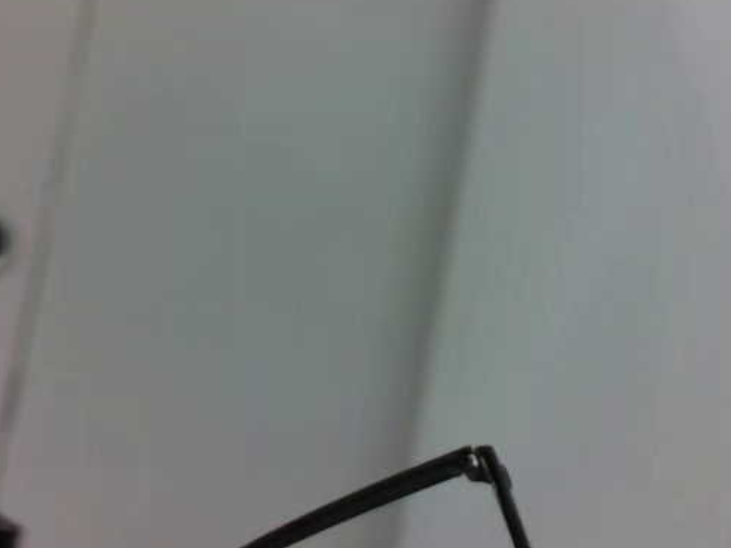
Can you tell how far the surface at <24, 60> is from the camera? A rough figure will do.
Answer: 756 millimeters
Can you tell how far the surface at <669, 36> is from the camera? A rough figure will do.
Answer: 681 millimeters
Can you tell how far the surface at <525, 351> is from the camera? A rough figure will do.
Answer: 775 millimeters
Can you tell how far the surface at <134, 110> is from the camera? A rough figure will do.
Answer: 799 millimeters
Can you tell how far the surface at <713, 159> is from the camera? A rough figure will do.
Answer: 622 millimeters
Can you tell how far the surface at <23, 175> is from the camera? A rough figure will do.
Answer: 764 millimeters
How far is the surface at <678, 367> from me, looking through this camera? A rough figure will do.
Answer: 617 millimeters
